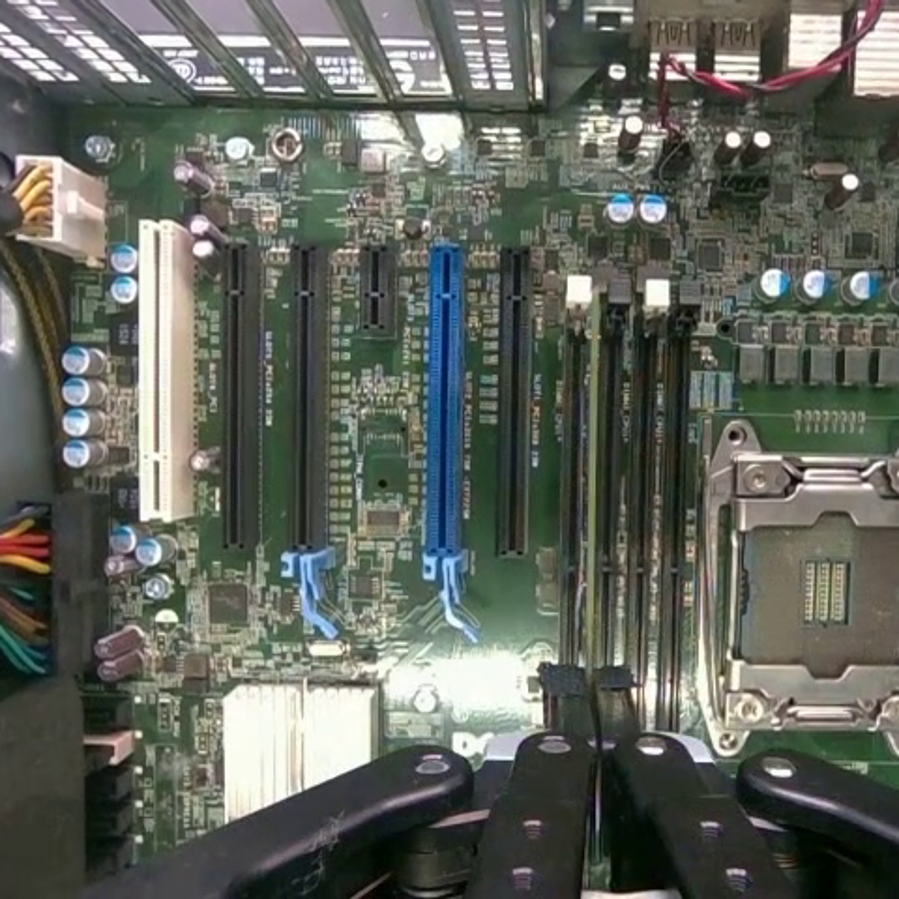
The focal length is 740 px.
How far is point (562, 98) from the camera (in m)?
0.223
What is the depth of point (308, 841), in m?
0.082
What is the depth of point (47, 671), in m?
0.204
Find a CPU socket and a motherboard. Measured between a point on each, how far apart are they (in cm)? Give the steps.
CPU socket: pixel (830, 632), depth ≈ 22.7 cm
Motherboard: pixel (459, 411), depth ≈ 22.5 cm
Gap across the image ≈ 13.3 cm
Depth gap = 22.7 - 22.5 = 0.2 cm
Total distance = √(gap across the image² + depth gap²) = √(13.3² + 0.2²) = 13.3 cm
